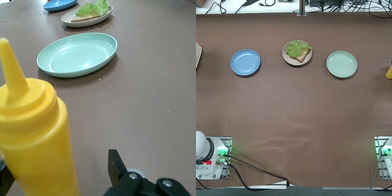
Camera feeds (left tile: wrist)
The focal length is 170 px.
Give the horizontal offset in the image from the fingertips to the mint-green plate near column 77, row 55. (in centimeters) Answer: 1.7 cm right
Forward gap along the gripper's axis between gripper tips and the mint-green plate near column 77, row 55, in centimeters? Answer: approx. 27.5 cm
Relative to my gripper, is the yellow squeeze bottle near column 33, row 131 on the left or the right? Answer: left
